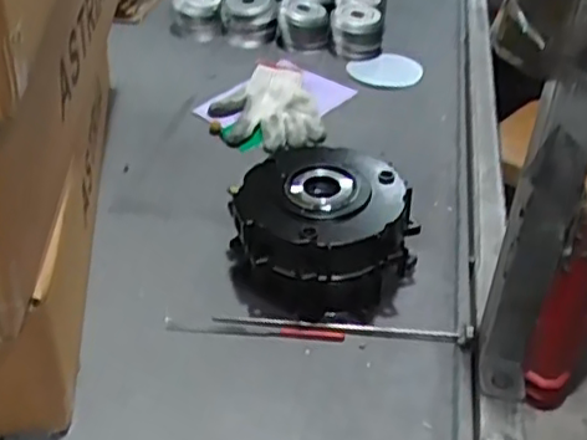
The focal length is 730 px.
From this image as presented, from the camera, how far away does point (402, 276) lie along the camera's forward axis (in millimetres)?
773

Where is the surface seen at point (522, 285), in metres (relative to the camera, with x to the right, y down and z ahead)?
(0.193, 0.055, 0.627)

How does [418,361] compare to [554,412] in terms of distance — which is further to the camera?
[554,412]

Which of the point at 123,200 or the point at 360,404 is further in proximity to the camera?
the point at 123,200

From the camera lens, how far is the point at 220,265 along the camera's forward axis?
79.7 centimetres

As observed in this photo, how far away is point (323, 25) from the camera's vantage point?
113.7cm

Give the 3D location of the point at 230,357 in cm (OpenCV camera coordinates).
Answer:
(-5.9, 12.8, 67.9)

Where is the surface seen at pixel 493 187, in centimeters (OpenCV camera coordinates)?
(24.3, -4.0, 90.2)

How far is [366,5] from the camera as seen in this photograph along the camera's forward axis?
1135 millimetres

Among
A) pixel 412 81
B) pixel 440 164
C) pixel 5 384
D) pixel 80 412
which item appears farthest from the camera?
pixel 412 81

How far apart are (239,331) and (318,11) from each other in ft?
2.030

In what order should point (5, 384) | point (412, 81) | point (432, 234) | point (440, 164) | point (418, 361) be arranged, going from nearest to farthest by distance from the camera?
point (5, 384) < point (418, 361) < point (432, 234) < point (440, 164) < point (412, 81)

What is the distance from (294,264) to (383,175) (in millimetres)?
143

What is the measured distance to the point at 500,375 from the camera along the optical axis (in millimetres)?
669

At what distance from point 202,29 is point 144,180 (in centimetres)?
36.3

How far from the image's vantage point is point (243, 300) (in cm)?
75.7

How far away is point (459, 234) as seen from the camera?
0.847 m

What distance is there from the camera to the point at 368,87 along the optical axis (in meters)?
1.116

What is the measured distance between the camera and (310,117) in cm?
100.2

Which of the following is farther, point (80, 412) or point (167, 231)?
point (167, 231)

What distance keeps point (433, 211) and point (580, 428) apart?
3.216 ft

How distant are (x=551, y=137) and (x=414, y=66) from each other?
0.626 metres

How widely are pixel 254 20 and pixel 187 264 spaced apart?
1.699ft
